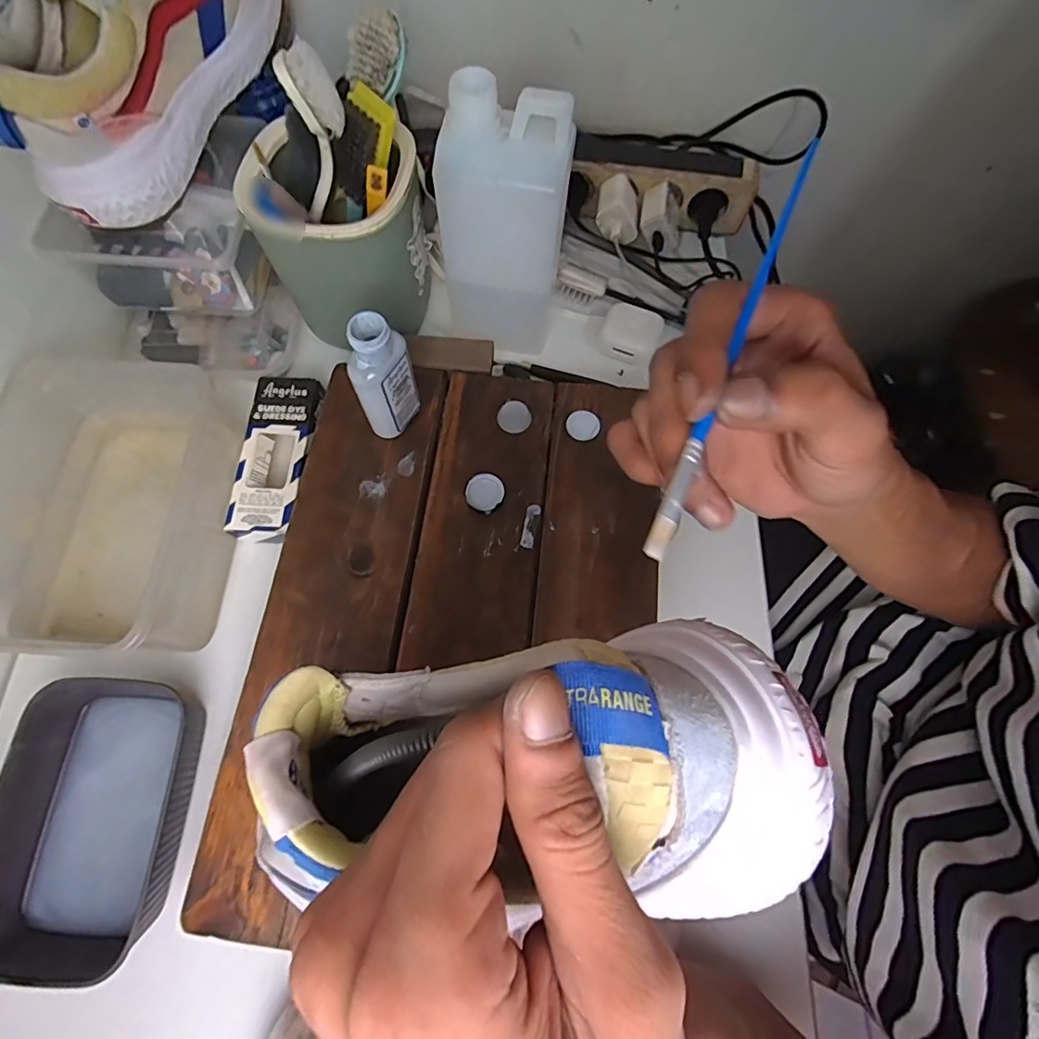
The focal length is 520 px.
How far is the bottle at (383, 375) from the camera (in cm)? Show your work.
Edge pixels: (363, 311), (397, 438)
Physical span ≈ 9.6 cm
Span in the image = √((397 − 363)² + (438 − 311)²) = 131 px
Distance = focal length × physical span ÷ span in the image = 520 × 9.6 ÷ 131 = 38.1 cm
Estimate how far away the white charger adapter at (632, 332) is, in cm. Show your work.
Edge pixels: (602, 321), (662, 340)
Physical span ≈ 5.8 cm
Span in the image = √((662 − 602)² + (340 − 321)²) = 63 px
Distance = focal length × physical span ÷ span in the image = 520 × 5.8 ÷ 63 = 47.9 cm
